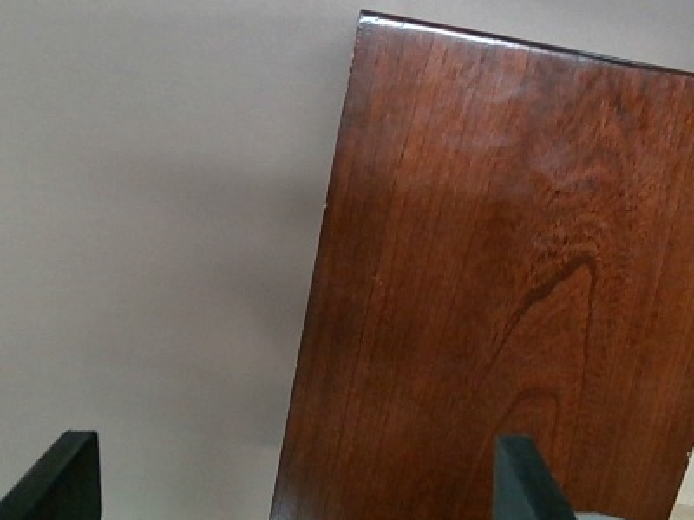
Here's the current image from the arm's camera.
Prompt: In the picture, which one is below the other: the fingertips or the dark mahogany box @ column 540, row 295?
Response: the fingertips

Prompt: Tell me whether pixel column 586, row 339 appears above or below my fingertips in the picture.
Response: above

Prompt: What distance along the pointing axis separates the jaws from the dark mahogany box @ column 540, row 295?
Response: about 23.7 cm

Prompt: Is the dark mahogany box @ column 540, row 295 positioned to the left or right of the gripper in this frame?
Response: right

